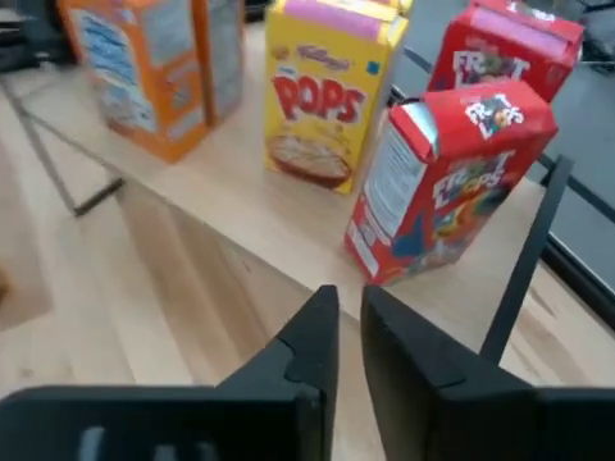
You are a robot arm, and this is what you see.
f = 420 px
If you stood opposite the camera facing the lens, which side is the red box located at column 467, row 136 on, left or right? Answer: left
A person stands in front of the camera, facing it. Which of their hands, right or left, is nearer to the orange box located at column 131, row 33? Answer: right
